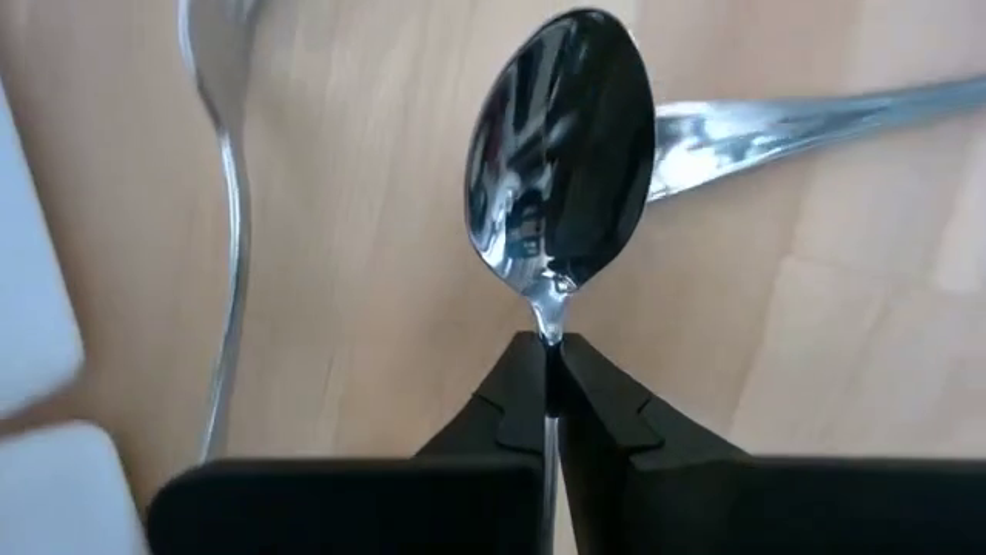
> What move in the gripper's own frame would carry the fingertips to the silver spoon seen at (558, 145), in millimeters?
Right by 2 mm / up by 45 mm / forward by 1 mm
